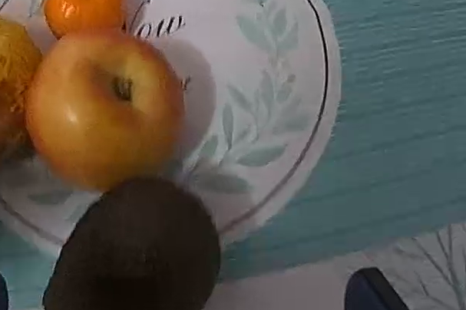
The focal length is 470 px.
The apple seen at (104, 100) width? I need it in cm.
6.1
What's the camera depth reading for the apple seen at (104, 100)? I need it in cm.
16.5
